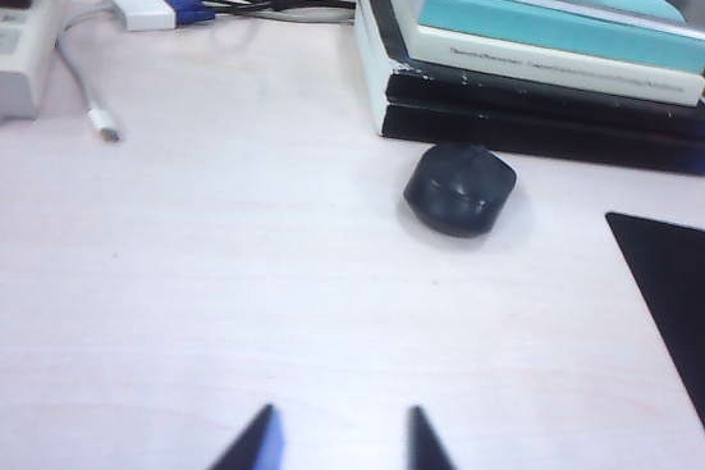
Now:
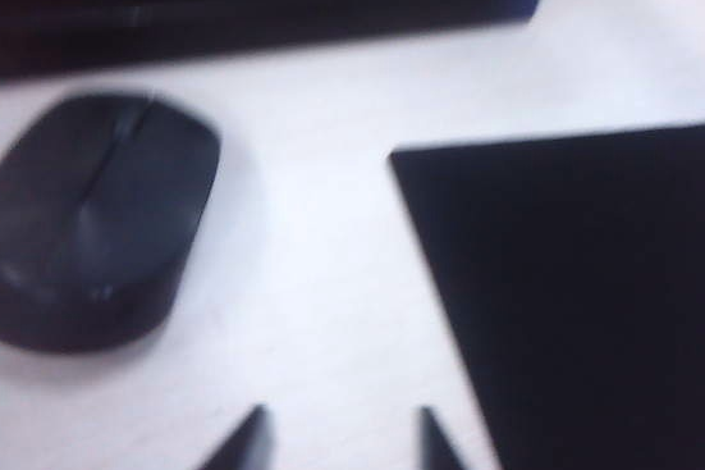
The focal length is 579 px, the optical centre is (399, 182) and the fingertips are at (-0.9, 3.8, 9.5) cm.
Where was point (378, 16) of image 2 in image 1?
[605, 146]
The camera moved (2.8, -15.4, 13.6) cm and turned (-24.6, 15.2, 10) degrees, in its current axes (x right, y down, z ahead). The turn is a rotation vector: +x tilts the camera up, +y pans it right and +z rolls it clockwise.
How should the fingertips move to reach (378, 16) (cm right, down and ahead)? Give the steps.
Same point in image 1: (605, 146)
Lens distortion: small
With the camera's turn undone = (605, 146) rotated by (24.6, -15.2, -10) degrees = (425, -144)
Parallax in y = -144 − 16 = -160 px
Pixels from centre = -144 − 182 = -326 px
Depth = (focal length × move down − pixels from centre × move ahead) / parallax = (579 × (-15.4) − (-326) × 13.6) / (-160) = (-8916.6 − (-4433.6)) / (-160) = -4483 / (-160) = 28.0 cm
Right of the camera = (x − centre x) × depth / focal length = (378 − 399) × 28.0 / 579 = -1.0 cm
Down from the camera = (y − centre y) × depth / focal length = (16 − 182) × 28.0 / 579 = -8.0 cm
Offset = (right, down, depth) − fingertips = (-1.0, -8.0, 28.0) − (-0.9, 3.8, 9.5) = (-0.1, -11.8, 18.5) cm
Would the fingertips close on that exact spot? no
